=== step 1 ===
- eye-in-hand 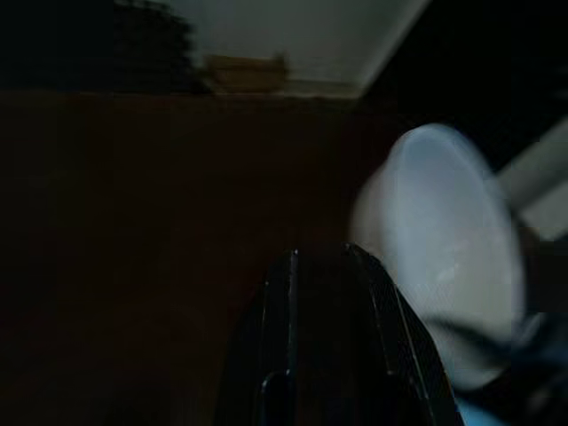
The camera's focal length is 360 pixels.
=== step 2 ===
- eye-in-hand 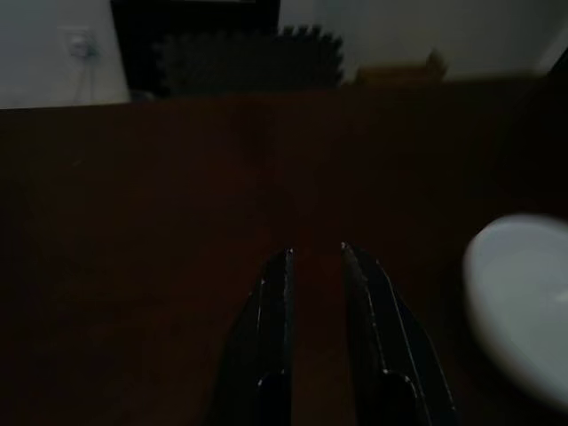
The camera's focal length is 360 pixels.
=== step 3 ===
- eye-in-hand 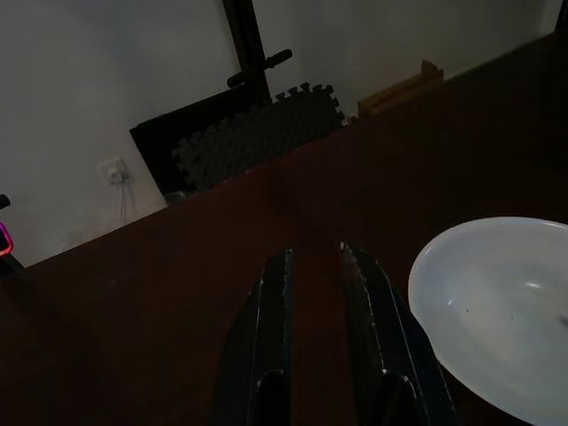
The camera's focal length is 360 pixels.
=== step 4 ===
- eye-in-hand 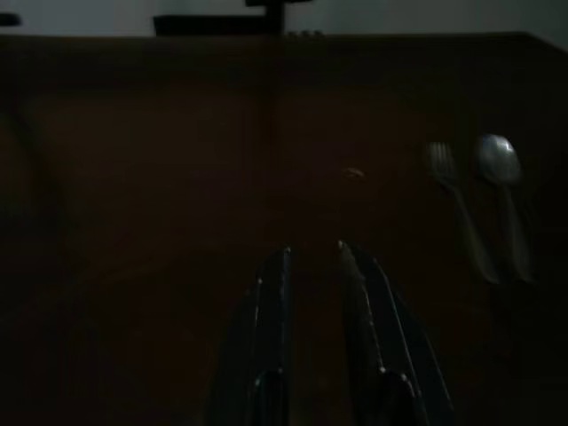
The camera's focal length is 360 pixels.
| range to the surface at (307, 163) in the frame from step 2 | 14.1 inches. |
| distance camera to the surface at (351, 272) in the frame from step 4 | 3.6 inches. |
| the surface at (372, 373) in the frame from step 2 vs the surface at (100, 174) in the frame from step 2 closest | The surface at (372, 373) in the frame from step 2. |
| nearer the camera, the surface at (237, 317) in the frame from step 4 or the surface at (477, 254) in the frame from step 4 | The surface at (237, 317) in the frame from step 4. |
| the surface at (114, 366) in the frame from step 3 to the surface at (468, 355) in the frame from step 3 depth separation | 2.1 inches. |
